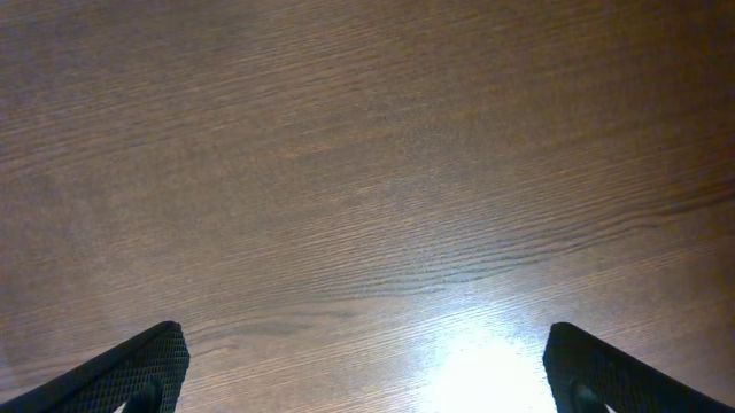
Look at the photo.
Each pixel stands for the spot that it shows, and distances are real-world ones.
<question>Calculate the distance from point column 474, row 248 to point column 463, row 376. A rough figure will do. Tell me briefly.</question>
<answer>I'd say 110 mm.</answer>
<question>Report the depth value at point column 303, row 278. A rough figure will do. Tell me briefly.</question>
<answer>Estimated at 295 mm.</answer>
<question>Which of these two is further from the camera: point column 63, row 235, point column 702, row 275? Tell me briefly.</question>
<answer>The more distant is point column 702, row 275.</answer>
<question>I want to know how far point column 489, row 312 is from point column 63, row 235. A rough figure will do. Tell me briefly.</question>
<answer>Looks like 339 mm.</answer>
<question>What's the distance between point column 392, row 157 and point column 303, row 278? A rough figure will do. Tell me briefly.</question>
<answer>Roughly 118 mm in a straight line.</answer>
<question>For this image, determine the depth of point column 392, row 157. A rough figure will do. Tell me briefly.</question>
<answer>292 mm from the camera.</answer>
<question>What depth would a depth sensor at the camera report for point column 474, row 248? A rough figure will do. Tell me briefly.</question>
<answer>It's about 304 mm away.</answer>
